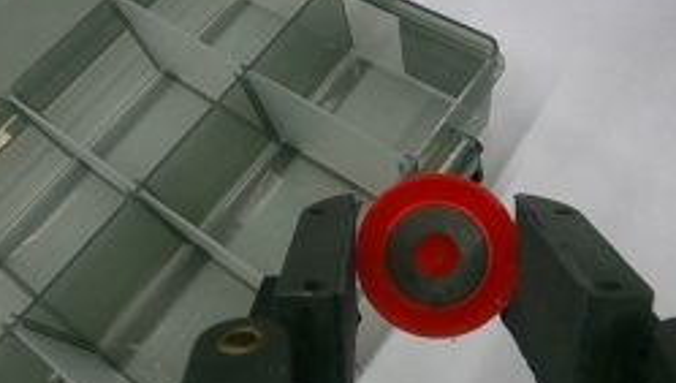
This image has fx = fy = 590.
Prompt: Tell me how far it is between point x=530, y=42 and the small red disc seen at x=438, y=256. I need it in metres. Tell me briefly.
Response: Somewhere around 0.163 m.

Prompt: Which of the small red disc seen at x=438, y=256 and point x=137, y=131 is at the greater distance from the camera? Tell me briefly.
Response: I think point x=137, y=131.

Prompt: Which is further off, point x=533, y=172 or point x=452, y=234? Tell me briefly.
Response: Looks like point x=533, y=172.

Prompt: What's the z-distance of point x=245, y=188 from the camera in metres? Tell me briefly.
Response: It's about 0.215 m away.

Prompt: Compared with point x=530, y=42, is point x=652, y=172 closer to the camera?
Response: yes

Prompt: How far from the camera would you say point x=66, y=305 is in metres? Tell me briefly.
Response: Around 0.175 m.

